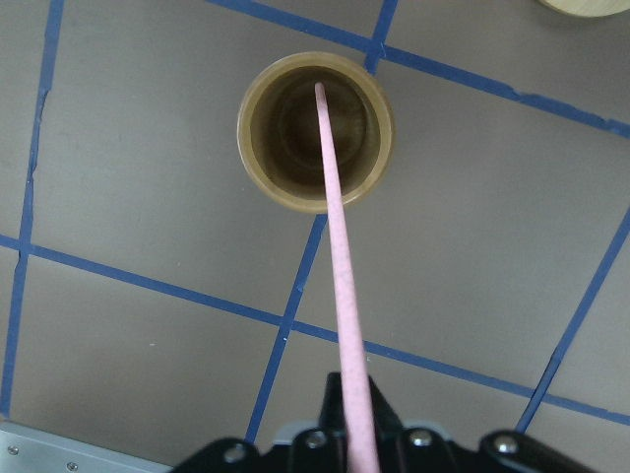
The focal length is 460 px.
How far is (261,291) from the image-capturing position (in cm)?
40.2

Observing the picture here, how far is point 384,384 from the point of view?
0.423 meters

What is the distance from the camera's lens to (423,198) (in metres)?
0.372

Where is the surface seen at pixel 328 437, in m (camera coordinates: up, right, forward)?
(-0.050, 0.003, 0.114)

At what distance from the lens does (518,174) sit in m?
0.365

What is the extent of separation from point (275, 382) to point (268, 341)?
4.3 cm

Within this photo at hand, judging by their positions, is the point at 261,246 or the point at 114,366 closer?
the point at 261,246

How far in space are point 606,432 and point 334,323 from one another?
28.0cm

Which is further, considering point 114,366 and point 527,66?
point 114,366

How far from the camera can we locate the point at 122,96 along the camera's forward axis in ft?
1.179

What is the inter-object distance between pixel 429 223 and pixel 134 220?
0.248m

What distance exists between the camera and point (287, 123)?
1.146ft

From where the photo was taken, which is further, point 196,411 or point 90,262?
point 196,411

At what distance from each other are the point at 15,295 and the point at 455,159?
401 mm

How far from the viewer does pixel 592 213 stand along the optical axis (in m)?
0.371

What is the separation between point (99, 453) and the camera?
0.450 m

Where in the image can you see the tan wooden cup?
[315,133]

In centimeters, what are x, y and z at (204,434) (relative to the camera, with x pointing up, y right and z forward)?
(-19.2, -11.0, 44.6)
